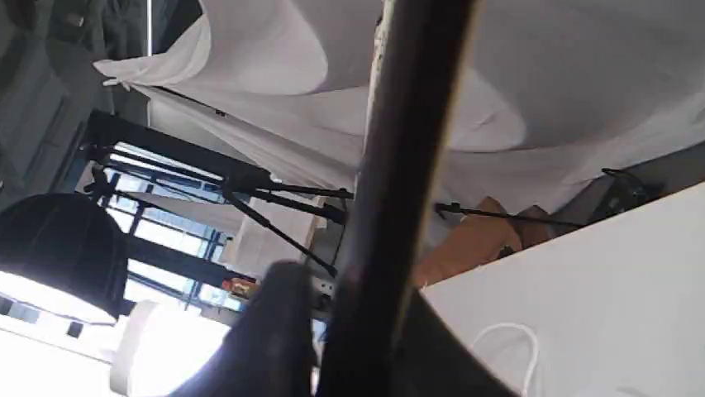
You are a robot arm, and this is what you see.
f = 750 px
[request] Work out whether the spot at pixel <578, 240> or the spot at pixel <321, 117> is the more distant one. Answer in a sentence.
[reply] Of the spot at pixel <578, 240> and the spot at pixel <321, 117>, the more remote from the camera is the spot at pixel <321, 117>.
[request] Work out whether the dark guard at <412, 103> or the spot at pixel <701, 10> is the more distant one. Answer in a sentence.
[reply] Of the dark guard at <412, 103> and the spot at pixel <701, 10>, the more remote from the camera is the spot at pixel <701, 10>.
[request] Work out whether the spot at pixel <70, 66> or the spot at pixel <275, 385> is the more distant one. Answer in a sentence.
[reply] Of the spot at pixel <70, 66> and the spot at pixel <275, 385>, the more remote from the camera is the spot at pixel <70, 66>.
